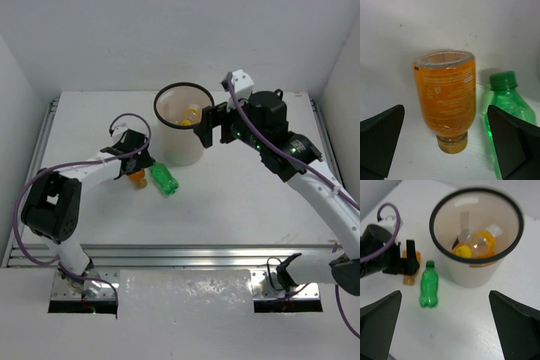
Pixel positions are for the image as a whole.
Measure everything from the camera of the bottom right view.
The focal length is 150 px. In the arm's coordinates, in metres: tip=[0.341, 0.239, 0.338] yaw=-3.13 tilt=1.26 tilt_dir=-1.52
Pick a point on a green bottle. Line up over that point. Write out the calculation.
Green bottle: pixel (428, 288)
Where the gripper would land: (459, 322)
Error right in the picture ≈ -0.091 m
Error up in the picture ≈ 0.102 m
Picture right, in the arm's axes = (cos(yaw), sin(yaw)) = (cos(-3.13), sin(-3.13)) = (-1.000, -0.012)
Picture up, in the arm's axes = (-sin(yaw), cos(yaw)) = (0.012, -1.000)
Move = error right × picture right + error up × picture up = -0.091 × (-1.000, -0.012) + 0.102 × (0.012, -1.000) = (0.092, -0.101) m
Target = tip + move = (0.341, 0.239) + (0.092, -0.101) = (0.433, 0.138) m
Distance to move = √(0.092² + (-0.101)²) = 0.137 m
Lined up before the move (within 0.02 m)? 0.137 ≥ 0.02, so no
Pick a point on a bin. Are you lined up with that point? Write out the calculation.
Bin: pixel (474, 275)
Where the gripper would land: (459, 322)
Error right in the picture ≈ 0.048 m
Error up in the picture ≈ 0.096 m
Picture right, in the arm's axes = (cos(yaw), sin(yaw)) = (cos(-3.13), sin(-3.13)) = (-1.000, -0.012)
Picture up, in the arm's axes = (-sin(yaw), cos(yaw)) = (0.012, -1.000)
Move = error right × picture right + error up × picture up = 0.048 × (-1.000, -0.012) + 0.096 × (0.012, -1.000) = (-0.047, -0.097) m
Target = tip + move = (0.341, 0.239) + (-0.047, -0.097) = (0.294, 0.142) m
Distance to move = √((-0.047)² + (-0.097)²) = 0.108 m
Lined up (within 0.02 m)? 0.108 ≥ 0.02, so no
